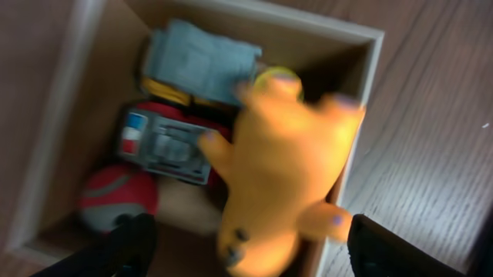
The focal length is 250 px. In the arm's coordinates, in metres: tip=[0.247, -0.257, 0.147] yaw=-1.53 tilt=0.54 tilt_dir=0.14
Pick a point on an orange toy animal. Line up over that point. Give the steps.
Orange toy animal: at (280, 166)
Where the gripper would land: (251, 204)
Gap right in the picture ≈ 0.015 m
Gap up in the picture ≈ 0.022 m
Picture right, in the arm's axes = (cos(yaw), sin(yaw)) = (cos(-1.53), sin(-1.53)) = (0.041, -0.999)
Picture up, in the arm's axes = (-sin(yaw), cos(yaw)) = (0.999, 0.041)
Move = gap right · picture right + gap up · picture up = 0.015 · (0.041, -0.999) + 0.022 · (0.999, 0.041) = (0.023, -0.014) m
Goal = tip + move = (0.247, -0.257) + (0.023, -0.014) = (0.270, -0.271) m
Length of the move = √(0.023² + (-0.014)²) = 0.027 m
Already lined up (within 0.02 m)? 0.027 ≥ 0.02, so no
